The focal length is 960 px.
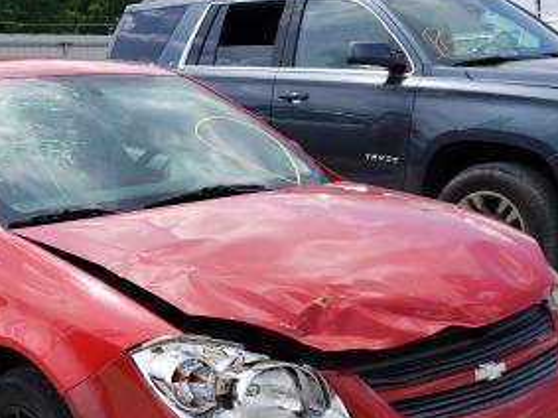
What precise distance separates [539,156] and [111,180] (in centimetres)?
336

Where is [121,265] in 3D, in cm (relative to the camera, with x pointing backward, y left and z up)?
(-269, 44, -16)

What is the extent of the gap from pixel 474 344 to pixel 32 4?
49071 millimetres

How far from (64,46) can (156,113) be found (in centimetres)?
2909

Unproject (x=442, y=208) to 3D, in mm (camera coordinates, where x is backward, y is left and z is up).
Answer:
(-3483, -563, -2)

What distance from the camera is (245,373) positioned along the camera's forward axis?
7.88 feet

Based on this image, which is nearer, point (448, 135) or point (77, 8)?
point (448, 135)

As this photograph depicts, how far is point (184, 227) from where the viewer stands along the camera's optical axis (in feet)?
9.79

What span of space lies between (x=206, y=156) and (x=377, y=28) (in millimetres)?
3287

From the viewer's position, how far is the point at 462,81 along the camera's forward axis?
6239 millimetres

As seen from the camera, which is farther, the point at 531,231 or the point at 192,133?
the point at 531,231

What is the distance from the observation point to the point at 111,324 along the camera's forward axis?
251cm

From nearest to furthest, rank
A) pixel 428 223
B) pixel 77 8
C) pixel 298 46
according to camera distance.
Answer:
1. pixel 428 223
2. pixel 298 46
3. pixel 77 8

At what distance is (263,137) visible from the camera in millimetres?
4116

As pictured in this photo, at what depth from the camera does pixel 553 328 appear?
9.81 feet

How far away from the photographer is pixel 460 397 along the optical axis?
2.57 metres

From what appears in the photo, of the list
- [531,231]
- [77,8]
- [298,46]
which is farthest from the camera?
[77,8]

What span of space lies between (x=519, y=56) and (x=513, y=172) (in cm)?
106

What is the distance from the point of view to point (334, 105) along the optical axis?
22.1 ft

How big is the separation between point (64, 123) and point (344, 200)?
106cm

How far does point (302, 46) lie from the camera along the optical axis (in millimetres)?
7136

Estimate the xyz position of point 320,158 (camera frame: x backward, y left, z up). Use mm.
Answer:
(-6821, -276, 341)

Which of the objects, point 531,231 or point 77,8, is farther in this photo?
point 77,8
